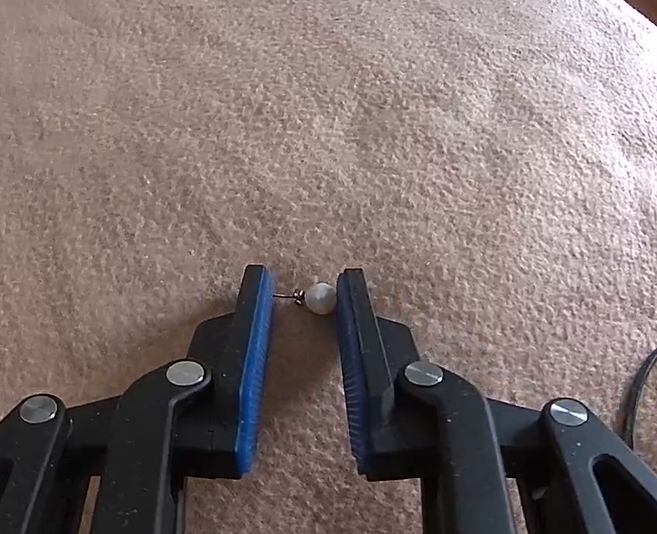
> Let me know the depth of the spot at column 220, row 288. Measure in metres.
0.128
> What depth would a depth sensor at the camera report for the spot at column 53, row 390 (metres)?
0.107
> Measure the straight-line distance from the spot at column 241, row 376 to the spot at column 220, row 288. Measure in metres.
0.048
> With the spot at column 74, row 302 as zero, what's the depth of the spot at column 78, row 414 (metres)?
-0.043
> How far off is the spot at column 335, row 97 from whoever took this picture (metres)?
0.167
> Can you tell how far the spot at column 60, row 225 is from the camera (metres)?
0.127
